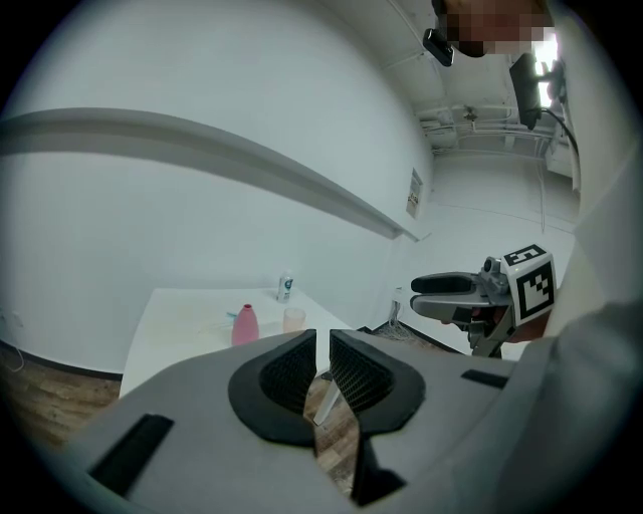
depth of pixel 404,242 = 1.94m
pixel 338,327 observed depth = 0.66m
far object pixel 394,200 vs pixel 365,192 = pixel 394,200
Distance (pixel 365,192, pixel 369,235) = 0.52m
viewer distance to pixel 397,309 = 2.16m
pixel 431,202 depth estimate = 2.09m
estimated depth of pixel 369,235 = 1.49m
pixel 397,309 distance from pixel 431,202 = 1.82m
